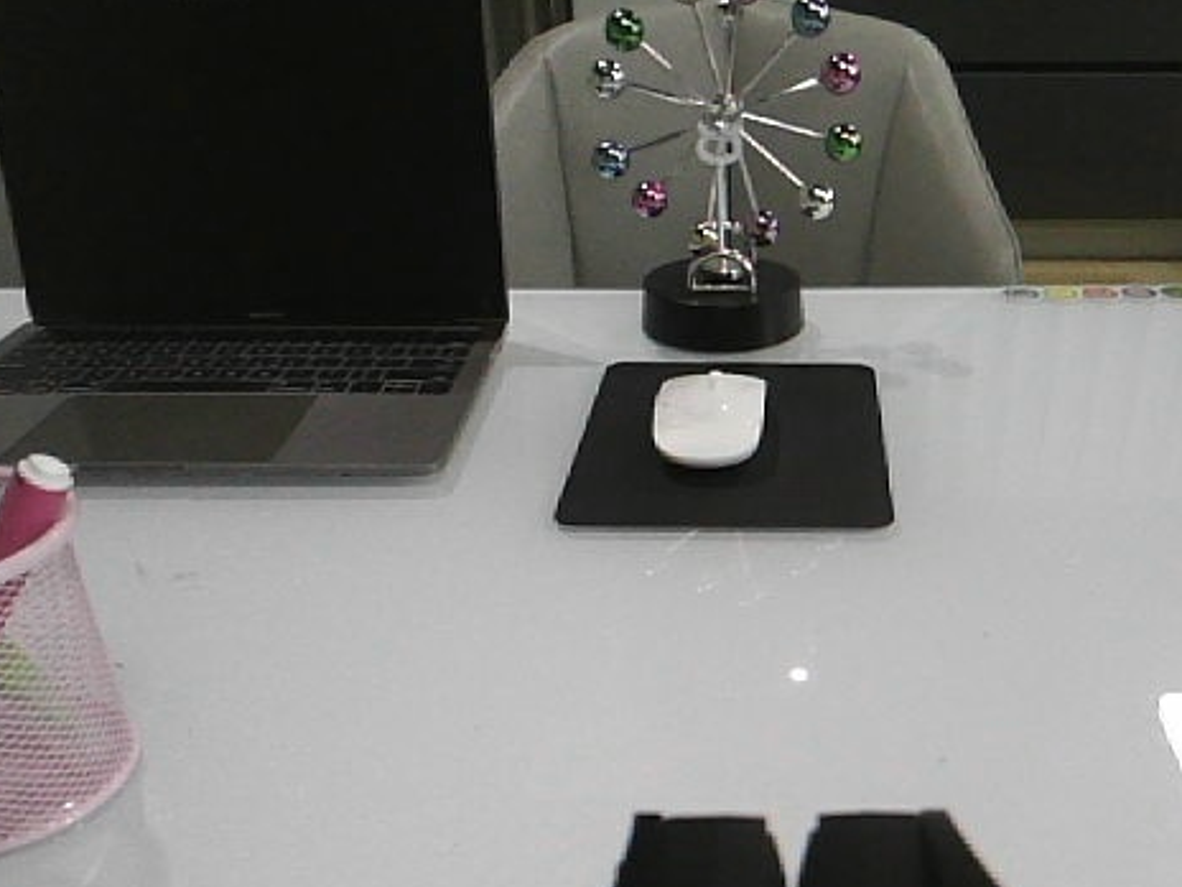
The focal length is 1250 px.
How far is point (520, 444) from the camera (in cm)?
67.3
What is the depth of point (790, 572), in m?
0.562
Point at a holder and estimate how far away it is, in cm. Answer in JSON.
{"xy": [52, 745], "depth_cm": 40.6}
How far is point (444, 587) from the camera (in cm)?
54.8
